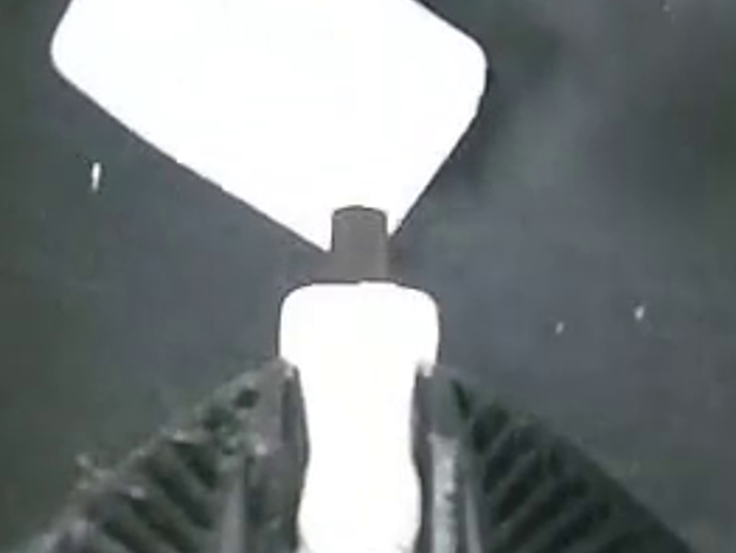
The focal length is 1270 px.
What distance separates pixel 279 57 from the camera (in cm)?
15.7

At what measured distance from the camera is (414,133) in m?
0.157

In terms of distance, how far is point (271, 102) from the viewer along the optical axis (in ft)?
0.519

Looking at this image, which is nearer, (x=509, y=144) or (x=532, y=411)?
(x=509, y=144)

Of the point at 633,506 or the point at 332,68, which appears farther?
the point at 332,68

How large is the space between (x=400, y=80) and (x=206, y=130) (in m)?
0.025

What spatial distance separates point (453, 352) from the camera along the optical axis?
19.3cm

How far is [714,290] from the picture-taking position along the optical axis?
0.604 ft

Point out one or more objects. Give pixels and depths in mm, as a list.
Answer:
- slim white plug [355, 534]: 124 mm
- white socket block [262, 54]: 157 mm

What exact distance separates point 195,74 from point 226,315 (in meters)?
0.047

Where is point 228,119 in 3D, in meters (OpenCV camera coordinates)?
(-0.017, -0.020, 0.160)

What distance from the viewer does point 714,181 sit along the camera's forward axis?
176 millimetres

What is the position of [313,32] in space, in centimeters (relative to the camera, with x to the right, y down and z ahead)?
(-0.7, -3.0, 15.7)

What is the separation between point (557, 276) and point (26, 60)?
0.081m

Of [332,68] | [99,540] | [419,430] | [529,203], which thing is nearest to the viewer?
[99,540]

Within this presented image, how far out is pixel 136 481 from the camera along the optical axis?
11.1 cm

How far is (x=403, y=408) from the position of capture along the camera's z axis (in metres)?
0.127
